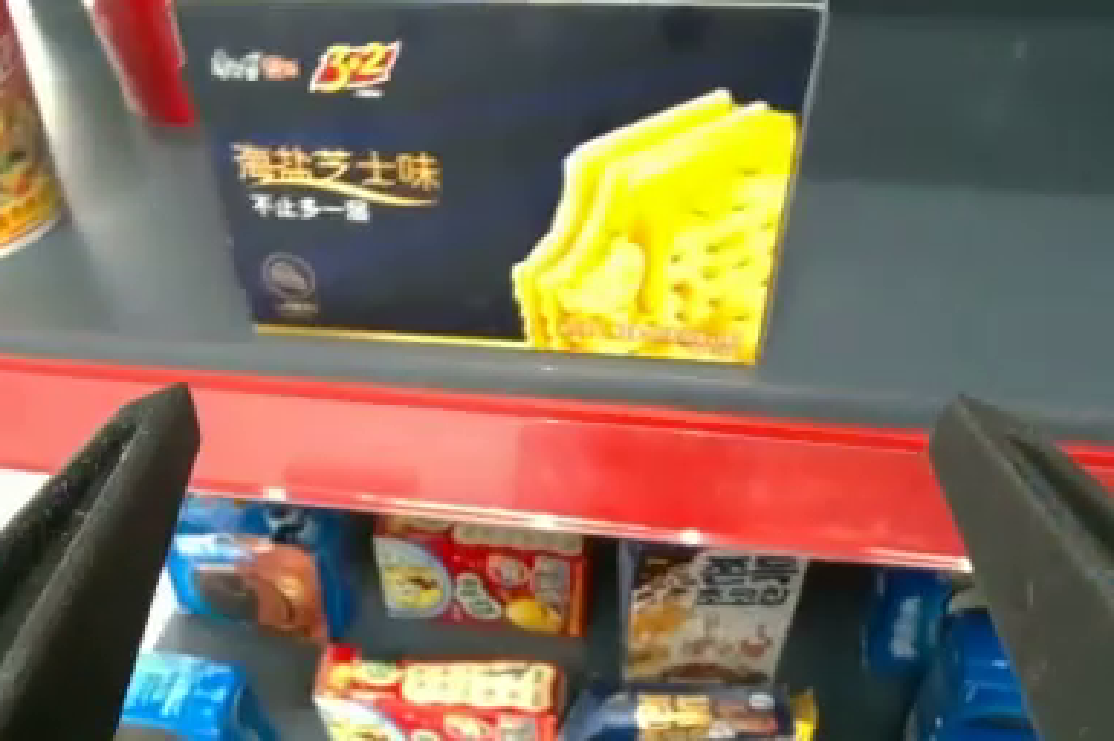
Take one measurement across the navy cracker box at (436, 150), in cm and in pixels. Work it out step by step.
Actual size ≈ 15.3 cm
Edge pixels: (209, 145), (796, 160)
Size in the image = √((796 - 209)² + (160 - 145)²) = 587 px
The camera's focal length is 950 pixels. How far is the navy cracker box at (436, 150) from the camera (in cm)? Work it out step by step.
Distance from the camera = focal length · actual size / size in the image = 950 · 15.3 / 587 = 24.8 cm
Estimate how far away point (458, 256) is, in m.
0.267
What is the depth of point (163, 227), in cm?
33.8
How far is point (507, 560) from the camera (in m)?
0.625
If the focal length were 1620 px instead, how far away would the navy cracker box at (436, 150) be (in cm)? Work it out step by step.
Distance from the camera = focal length · actual size / size in the image = 1620 · 15.3 / 587 = 42.2 cm
